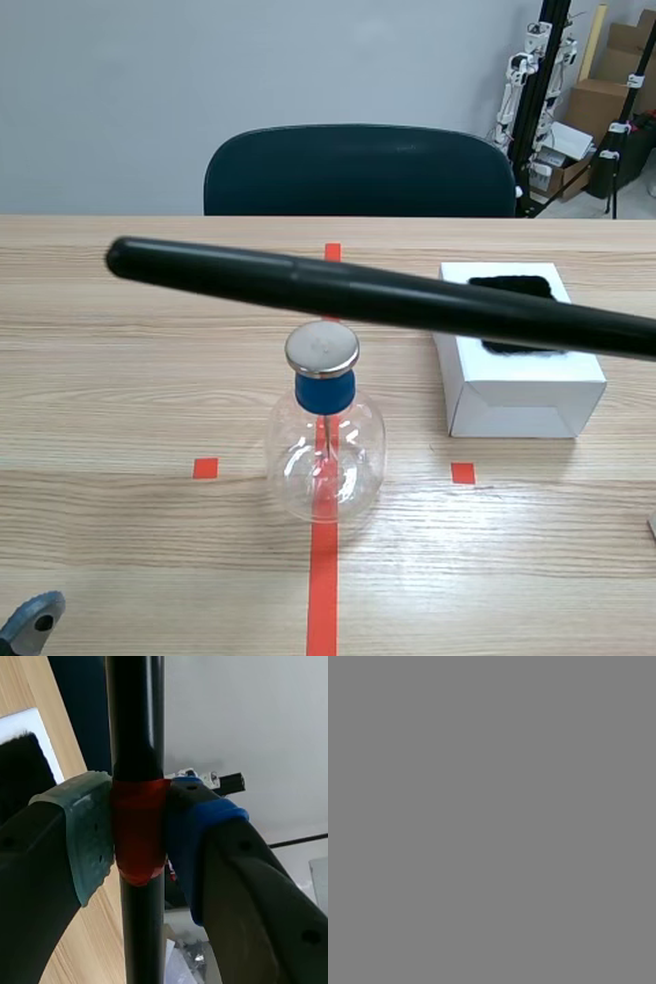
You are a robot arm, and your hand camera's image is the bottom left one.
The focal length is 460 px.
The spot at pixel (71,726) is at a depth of 66.1 centimeters.
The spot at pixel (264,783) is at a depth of 211.2 centimeters.
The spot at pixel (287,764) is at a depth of 197.6 centimeters.
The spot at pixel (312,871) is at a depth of 251.3 centimeters.
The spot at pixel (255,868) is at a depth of 7.8 centimeters.
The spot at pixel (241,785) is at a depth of 192.2 centimeters.
